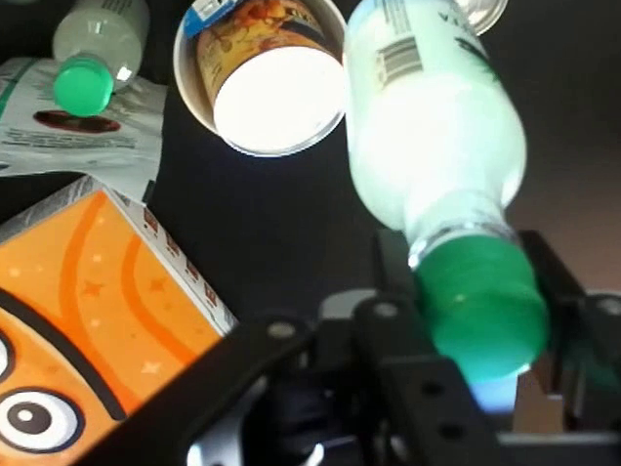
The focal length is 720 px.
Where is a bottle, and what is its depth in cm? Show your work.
Pixel: (434, 130)
Edges: (358, 191), (523, 170)
Span in the image = sqrt((523 - 358)^2 + (191 - 170)^2) = 166 px
Real span ≈ 4.7 cm
Distance = focal length * real span / span in the image = 720 * 4.7 / 166 = 20.4 cm
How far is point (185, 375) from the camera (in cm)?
10.8
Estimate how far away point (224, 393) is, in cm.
10.3
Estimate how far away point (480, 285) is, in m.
0.14
